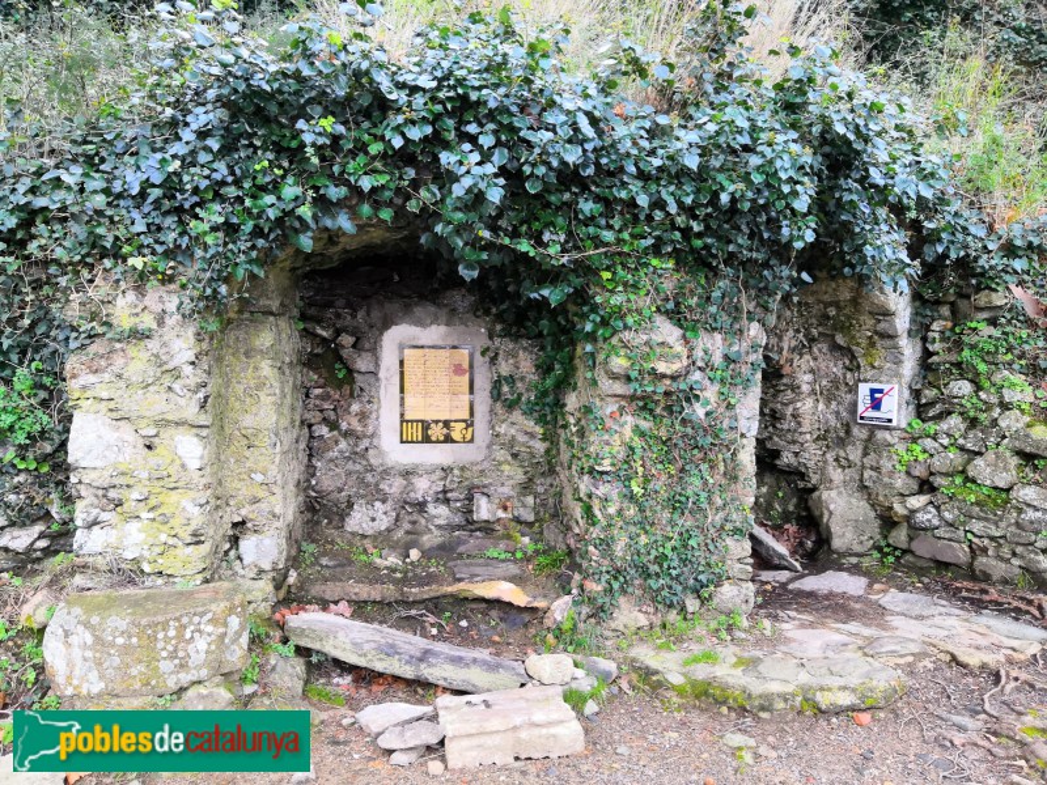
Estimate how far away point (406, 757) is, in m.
2.789
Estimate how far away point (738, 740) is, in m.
2.992
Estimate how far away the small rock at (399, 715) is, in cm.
302.9
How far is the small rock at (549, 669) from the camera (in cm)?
323.2
